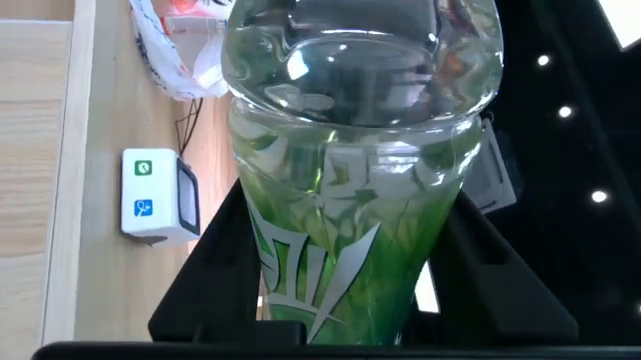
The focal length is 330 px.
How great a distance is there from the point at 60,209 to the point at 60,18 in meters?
0.200

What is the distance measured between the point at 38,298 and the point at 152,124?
13.63 inches

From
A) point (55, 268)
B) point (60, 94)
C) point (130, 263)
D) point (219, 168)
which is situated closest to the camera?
point (55, 268)

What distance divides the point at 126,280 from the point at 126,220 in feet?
0.212

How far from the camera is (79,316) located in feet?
0.783

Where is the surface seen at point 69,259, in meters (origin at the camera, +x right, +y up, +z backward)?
(-0.185, -0.063, -0.243)

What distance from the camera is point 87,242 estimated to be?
264 mm

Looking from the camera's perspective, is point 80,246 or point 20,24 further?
point 20,24

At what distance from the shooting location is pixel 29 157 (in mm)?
265

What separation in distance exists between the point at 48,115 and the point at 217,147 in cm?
55.4

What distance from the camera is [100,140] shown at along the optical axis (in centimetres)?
31.4

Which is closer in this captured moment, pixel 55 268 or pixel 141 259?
pixel 55 268

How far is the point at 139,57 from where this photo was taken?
481 mm

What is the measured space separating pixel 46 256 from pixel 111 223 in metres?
0.075

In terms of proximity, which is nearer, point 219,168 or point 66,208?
point 66,208

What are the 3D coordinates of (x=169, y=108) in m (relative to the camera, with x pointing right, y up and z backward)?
(-0.302, 0.140, -0.674)

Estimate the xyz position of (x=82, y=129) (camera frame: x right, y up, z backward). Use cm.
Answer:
(-20.5, 4.1, -28.7)

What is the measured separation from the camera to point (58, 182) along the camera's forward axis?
261 millimetres

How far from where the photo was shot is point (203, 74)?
63.9cm

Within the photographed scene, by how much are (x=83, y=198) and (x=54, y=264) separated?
55mm

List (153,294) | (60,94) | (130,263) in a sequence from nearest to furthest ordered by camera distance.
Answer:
(60,94) < (130,263) < (153,294)

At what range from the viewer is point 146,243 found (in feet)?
1.303

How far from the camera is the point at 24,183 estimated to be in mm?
257
